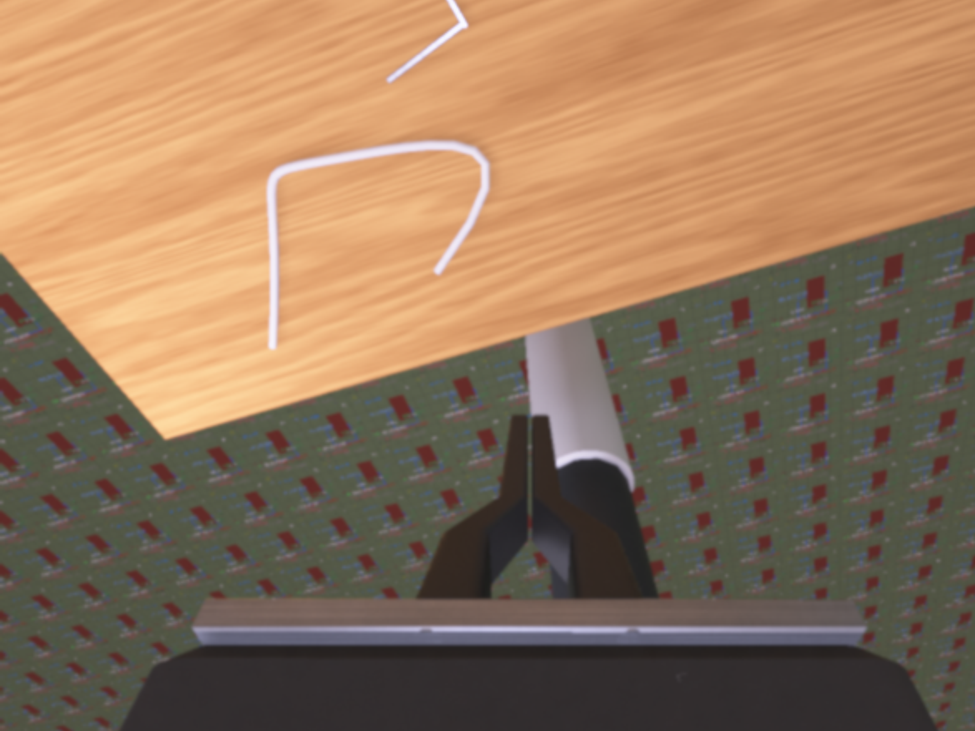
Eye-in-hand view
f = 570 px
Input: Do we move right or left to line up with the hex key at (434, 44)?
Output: Left, as far as I can tell.
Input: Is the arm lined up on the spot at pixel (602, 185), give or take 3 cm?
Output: No
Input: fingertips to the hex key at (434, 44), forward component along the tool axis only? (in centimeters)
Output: 28.2 cm ahead.
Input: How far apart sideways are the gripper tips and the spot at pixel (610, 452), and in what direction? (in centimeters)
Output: My estimate is 7.1 cm right.
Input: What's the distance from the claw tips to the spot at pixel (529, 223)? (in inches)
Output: It measures 11.3 in.
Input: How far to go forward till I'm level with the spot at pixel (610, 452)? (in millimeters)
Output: I'd say 262 mm.
